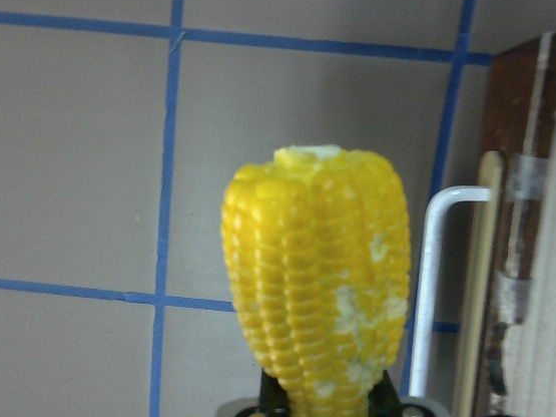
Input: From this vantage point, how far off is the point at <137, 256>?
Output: 17.3in
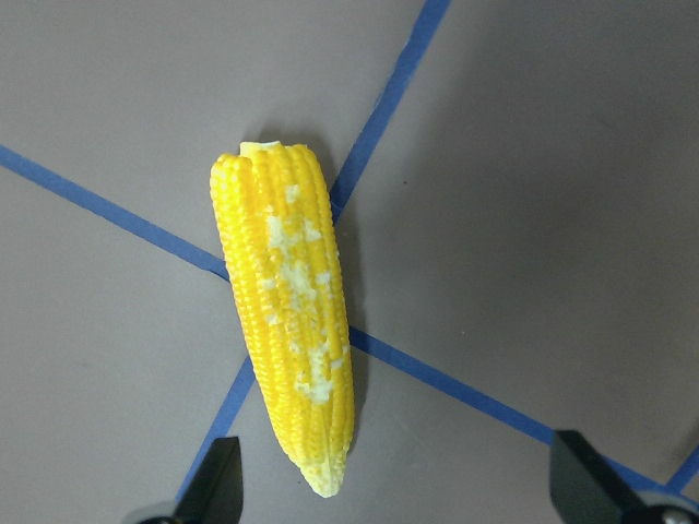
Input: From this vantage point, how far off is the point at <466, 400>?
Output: 10.9in
